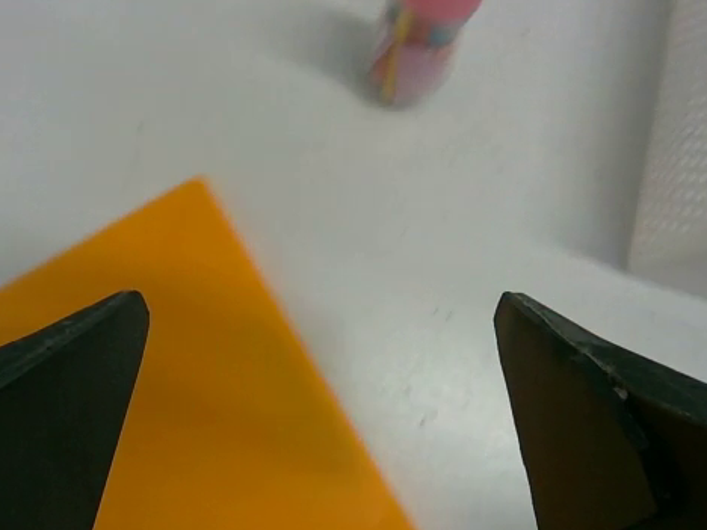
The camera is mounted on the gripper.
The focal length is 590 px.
(1) how far do the fingers have to go forward to get to the white box at [701, 243]
Solution: 0.087 m
(2) How far apart sideways are the gripper tips and the white box at [701, 243], and in what direction?
Solution: 0.171 m to the right
